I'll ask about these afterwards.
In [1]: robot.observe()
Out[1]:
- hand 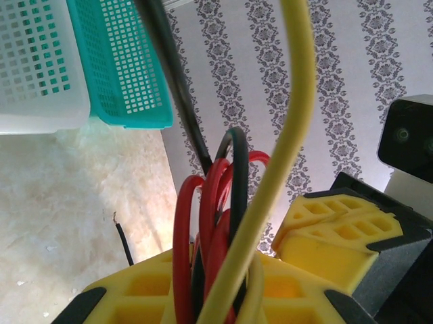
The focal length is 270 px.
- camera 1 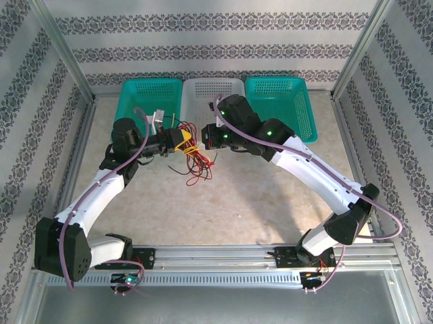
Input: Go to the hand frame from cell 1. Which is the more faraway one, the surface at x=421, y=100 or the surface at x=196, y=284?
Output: the surface at x=421, y=100
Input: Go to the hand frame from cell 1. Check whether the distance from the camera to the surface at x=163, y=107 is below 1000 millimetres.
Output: yes
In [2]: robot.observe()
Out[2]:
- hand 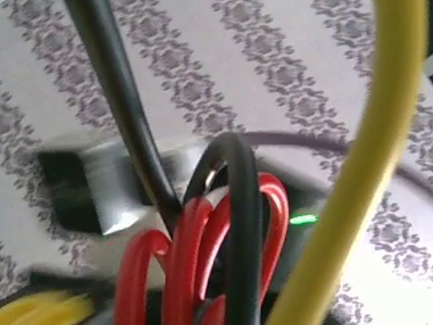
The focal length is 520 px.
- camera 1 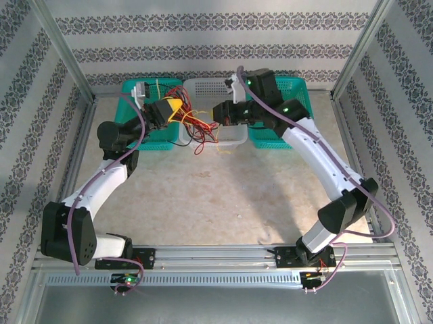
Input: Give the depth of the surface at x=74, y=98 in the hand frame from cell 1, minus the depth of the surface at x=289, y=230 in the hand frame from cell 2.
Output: 45 millimetres
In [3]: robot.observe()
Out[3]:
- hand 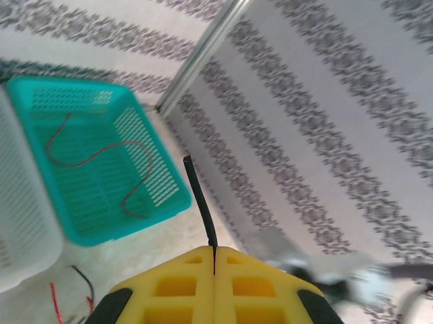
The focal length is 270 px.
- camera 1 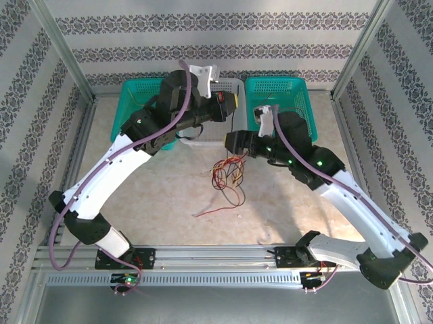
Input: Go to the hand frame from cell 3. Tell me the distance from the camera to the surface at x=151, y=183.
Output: 627 millimetres
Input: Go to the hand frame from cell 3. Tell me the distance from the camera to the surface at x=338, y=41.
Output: 549 millimetres
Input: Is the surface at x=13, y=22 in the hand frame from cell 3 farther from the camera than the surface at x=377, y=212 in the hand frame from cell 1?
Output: yes
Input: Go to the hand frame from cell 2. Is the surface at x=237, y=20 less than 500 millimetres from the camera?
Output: no
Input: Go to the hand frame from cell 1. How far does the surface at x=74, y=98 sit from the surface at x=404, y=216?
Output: 331 millimetres
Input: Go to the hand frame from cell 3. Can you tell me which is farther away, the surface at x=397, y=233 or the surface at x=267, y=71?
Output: the surface at x=267, y=71
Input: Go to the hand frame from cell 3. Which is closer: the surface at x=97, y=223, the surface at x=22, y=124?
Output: the surface at x=22, y=124
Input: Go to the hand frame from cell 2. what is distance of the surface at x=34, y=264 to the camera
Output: 754 millimetres
